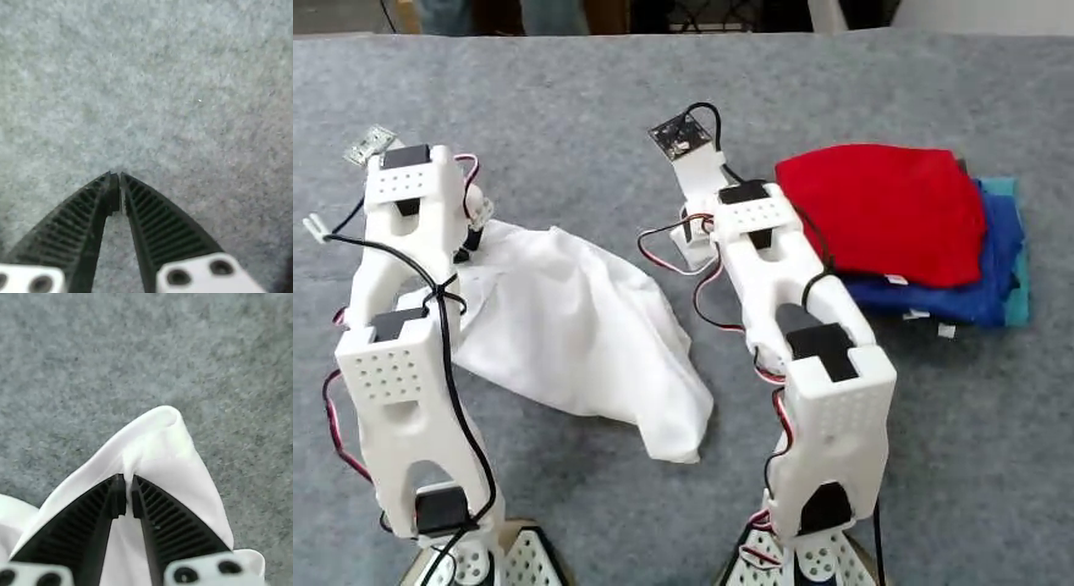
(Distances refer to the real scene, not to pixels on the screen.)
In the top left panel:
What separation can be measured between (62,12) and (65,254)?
9.0cm

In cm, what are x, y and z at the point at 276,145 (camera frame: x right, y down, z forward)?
(5.9, 0.0, 12.9)

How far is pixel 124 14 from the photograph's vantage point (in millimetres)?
112

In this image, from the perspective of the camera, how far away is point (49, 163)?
119 mm

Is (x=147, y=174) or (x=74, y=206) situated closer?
(x=74, y=206)

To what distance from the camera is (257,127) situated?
4.97 inches

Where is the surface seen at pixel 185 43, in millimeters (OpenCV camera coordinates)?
(16, -43, 116)

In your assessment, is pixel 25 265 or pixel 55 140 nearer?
pixel 25 265

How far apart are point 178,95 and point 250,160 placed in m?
0.045

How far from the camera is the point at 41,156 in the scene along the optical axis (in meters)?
0.118

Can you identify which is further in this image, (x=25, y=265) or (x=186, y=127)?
(x=186, y=127)

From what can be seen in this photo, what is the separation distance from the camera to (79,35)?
111mm

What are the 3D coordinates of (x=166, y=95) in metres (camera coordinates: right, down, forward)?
(0.009, -0.022, 0.119)

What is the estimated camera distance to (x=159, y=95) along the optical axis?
0.390ft

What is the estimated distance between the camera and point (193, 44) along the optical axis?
0.117 metres

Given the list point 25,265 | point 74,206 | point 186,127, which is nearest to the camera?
point 25,265

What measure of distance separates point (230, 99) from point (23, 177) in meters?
0.096

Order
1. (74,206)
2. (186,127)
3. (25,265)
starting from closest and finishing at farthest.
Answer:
1. (25,265)
2. (74,206)
3. (186,127)

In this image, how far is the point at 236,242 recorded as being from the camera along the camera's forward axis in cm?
13.5

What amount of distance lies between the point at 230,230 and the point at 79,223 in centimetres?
7.5

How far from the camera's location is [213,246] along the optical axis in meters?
0.088

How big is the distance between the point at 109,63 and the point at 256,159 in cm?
7.8
